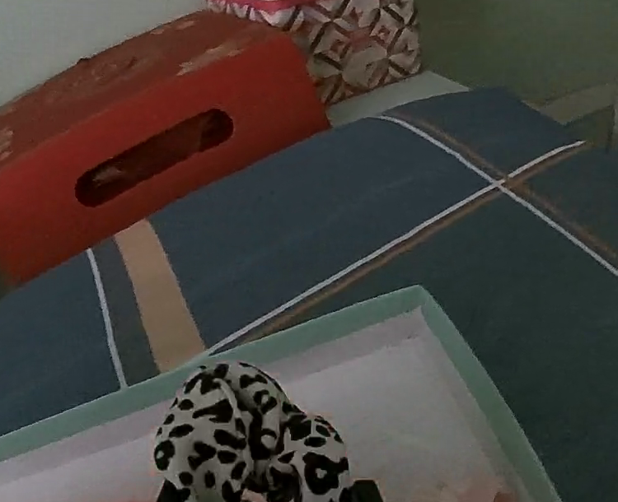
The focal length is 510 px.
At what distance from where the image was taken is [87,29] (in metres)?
0.569

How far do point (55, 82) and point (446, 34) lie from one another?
0.662m

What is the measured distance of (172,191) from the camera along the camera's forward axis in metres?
0.438

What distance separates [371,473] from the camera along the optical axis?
0.580ft

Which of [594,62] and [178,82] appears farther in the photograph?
[594,62]

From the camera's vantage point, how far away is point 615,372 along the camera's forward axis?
185mm

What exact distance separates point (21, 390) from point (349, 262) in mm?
196

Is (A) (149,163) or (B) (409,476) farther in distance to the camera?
(A) (149,163)

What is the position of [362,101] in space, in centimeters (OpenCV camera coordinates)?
(6.4, -17.7, 57.8)

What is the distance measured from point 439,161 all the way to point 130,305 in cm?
21.0

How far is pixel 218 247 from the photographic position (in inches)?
11.73

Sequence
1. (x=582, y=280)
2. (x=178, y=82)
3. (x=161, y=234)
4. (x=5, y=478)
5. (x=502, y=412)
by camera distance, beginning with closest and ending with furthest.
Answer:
(x=502, y=412) → (x=5, y=478) → (x=582, y=280) → (x=161, y=234) → (x=178, y=82)

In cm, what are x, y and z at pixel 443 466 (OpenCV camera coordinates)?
(5.2, 7.8, 17.3)

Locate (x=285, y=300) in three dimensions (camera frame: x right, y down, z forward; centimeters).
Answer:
(-1.2, 2.5, 25.4)

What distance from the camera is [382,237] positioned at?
274mm

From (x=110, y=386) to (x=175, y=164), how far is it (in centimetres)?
25.1

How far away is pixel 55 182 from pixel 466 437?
1.230 ft

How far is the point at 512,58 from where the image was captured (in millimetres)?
961

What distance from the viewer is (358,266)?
262 millimetres

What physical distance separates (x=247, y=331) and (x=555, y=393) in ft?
0.477

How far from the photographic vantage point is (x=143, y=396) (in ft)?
0.637

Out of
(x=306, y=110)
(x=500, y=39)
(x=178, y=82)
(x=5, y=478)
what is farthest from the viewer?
(x=500, y=39)

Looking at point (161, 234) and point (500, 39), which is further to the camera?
point (500, 39)
